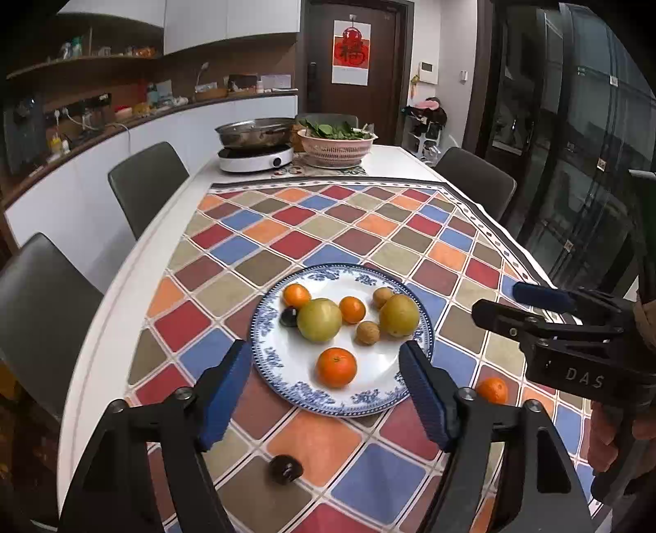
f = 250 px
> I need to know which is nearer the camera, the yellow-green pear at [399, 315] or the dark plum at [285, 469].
the dark plum
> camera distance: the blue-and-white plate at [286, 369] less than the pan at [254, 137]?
yes
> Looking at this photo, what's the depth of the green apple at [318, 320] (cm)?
26.2cm
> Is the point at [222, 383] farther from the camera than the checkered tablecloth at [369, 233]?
no
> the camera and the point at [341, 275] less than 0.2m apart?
no
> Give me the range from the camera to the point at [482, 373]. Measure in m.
0.254m
